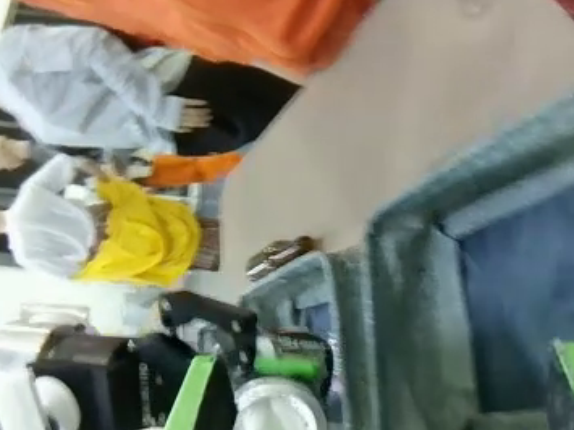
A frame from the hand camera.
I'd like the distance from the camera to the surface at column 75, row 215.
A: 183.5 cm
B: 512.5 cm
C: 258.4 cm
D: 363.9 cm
C: 258.4 cm
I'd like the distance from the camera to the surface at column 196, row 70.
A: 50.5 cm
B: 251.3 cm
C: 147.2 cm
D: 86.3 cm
C: 147.2 cm
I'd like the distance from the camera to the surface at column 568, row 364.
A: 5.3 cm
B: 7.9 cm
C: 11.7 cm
C: 11.7 cm
